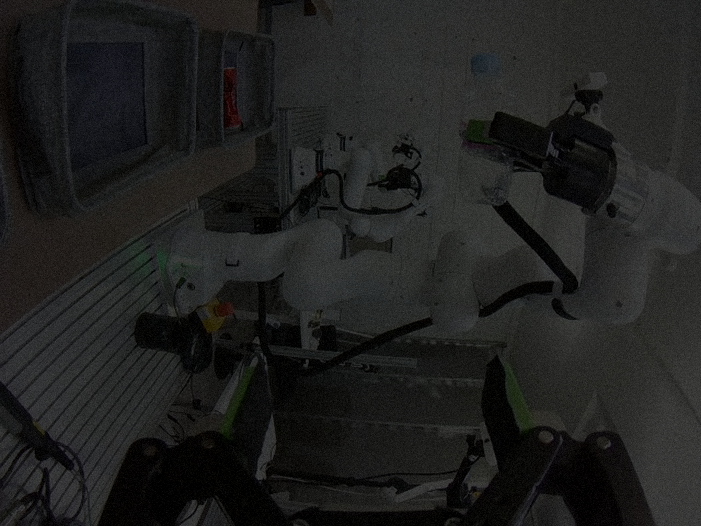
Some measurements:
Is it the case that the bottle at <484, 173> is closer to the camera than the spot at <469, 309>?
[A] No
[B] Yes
B
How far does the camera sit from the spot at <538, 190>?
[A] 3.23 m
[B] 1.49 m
A
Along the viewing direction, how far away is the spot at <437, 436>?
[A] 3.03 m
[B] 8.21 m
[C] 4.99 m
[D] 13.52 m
A
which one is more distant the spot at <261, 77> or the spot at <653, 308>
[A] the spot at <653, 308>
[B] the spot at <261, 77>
A
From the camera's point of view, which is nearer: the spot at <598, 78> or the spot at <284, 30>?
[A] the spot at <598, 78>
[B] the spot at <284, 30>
A
